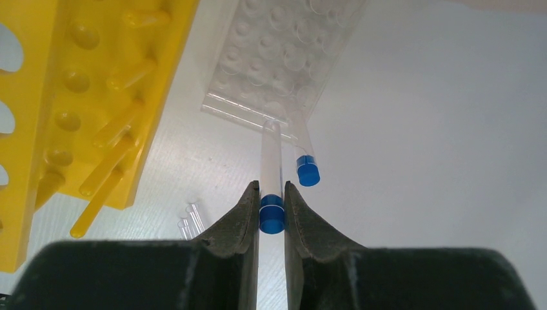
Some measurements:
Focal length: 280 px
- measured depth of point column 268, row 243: 30 centimeters.
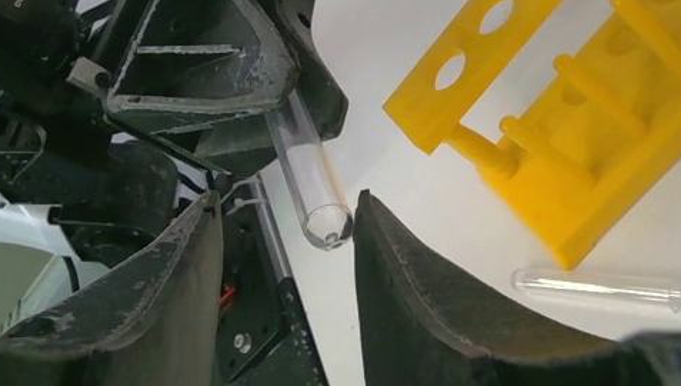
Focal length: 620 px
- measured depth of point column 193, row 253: 10 centimeters.
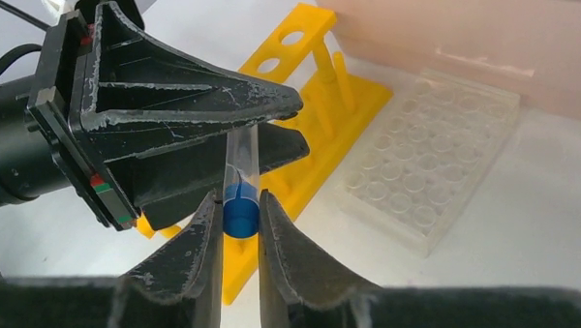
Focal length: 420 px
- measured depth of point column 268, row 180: 35 centimeters.
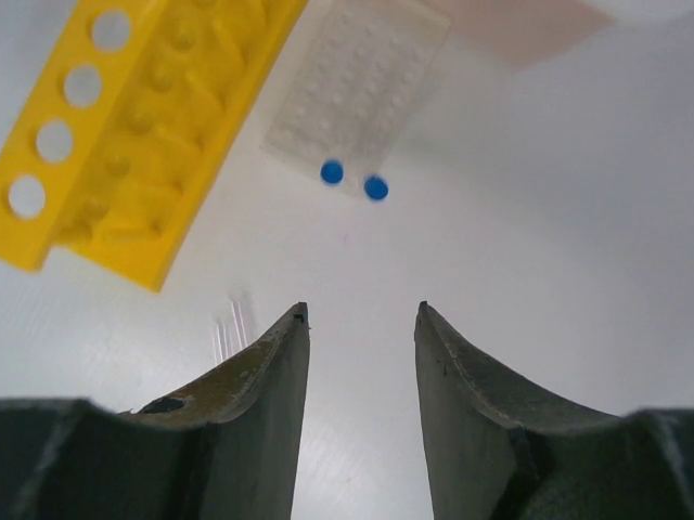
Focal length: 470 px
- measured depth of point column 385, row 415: 35 centimeters.
